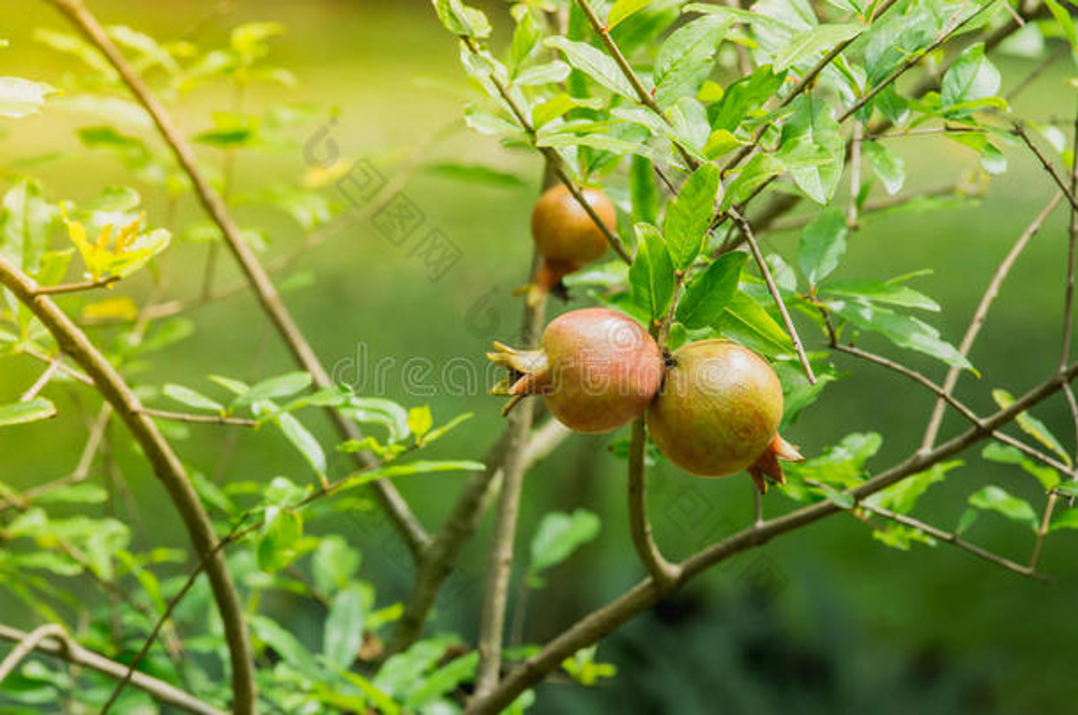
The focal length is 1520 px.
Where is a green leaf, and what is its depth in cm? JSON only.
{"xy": [410, 470], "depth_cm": 70.9}
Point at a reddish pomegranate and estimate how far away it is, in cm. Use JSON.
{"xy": [587, 369], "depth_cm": 61.9}
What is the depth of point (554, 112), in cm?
66.8
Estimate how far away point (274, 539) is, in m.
0.737
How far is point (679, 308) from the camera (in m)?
0.639
